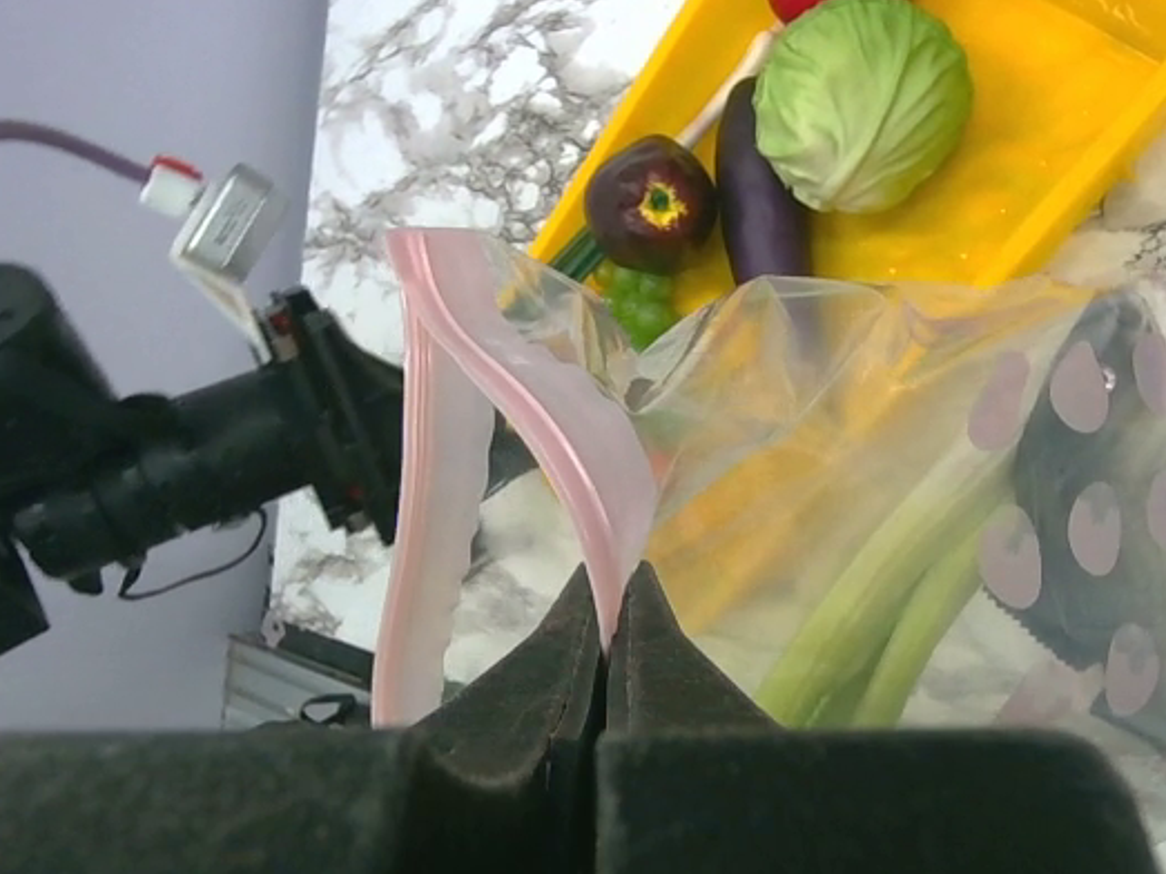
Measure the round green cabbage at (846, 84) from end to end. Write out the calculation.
Real size ≈ 9.4 cm
Endpoints: (791, 25), (929, 174)
Size in pixels = sqrt((929 - 791)^2 + (174 - 25)^2) = 203 px
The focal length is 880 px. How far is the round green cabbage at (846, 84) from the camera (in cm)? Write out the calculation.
Depth = focal length * real size / size in pixels = 880 * 9.4 / 203 = 40.7 cm
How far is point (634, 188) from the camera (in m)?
0.450
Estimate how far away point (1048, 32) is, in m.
0.418
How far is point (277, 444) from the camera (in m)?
0.355
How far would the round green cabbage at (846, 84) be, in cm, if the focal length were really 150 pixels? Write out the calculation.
Depth = focal length * real size / size in pixels = 150 * 9.4 / 203 = 6.9 cm
